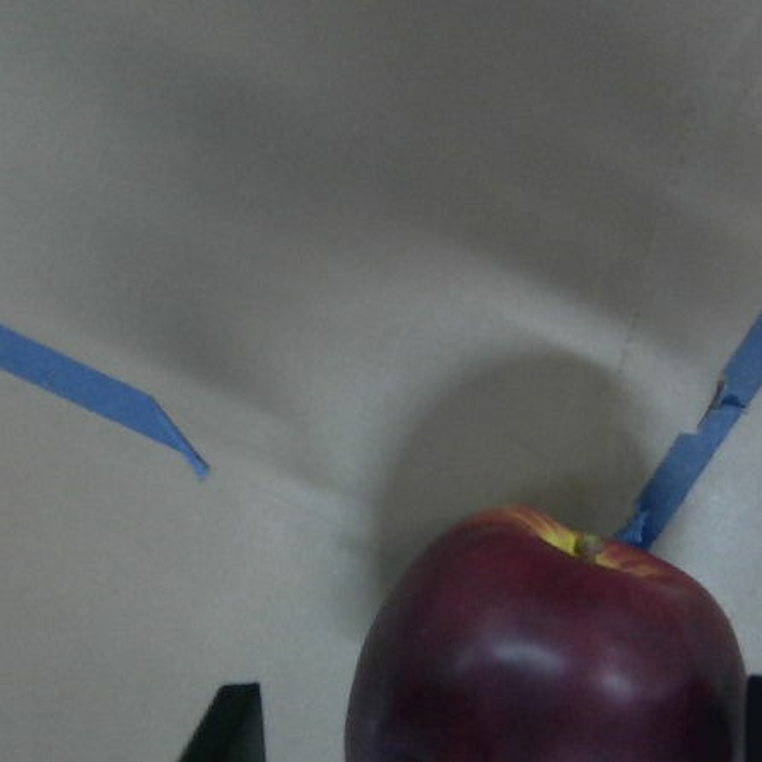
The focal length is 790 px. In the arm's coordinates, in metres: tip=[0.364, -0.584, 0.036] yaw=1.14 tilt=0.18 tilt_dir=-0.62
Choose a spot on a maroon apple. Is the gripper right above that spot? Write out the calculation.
Maroon apple: at (549, 675)
Spot straight below the gripper: (499, 696)
Error right in the picture ≈ 0.009 m
Error up in the picture ≈ 0.017 m
Picture right, in the arm's axes = (cos(yaw), sin(yaw)) = (cos(1.14), sin(1.14)) = (0.418, 0.909)
Picture up, in the arm's axes = (-sin(yaw), cos(yaw)) = (-0.909, 0.418)
Move = error right × picture right + error up × picture up = 0.009 × (0.418, 0.909) + 0.017 × (-0.909, 0.418) = (-0.012, 0.015) m
Target = tip + move = (0.364, -0.584) + (-0.012, 0.015) = (0.352, -0.569) m
Length of the move = √((-0.012)² + 0.015²) = 0.019 m
Lined up (within 0.02 m)? 0.019 < 0.02, so yes
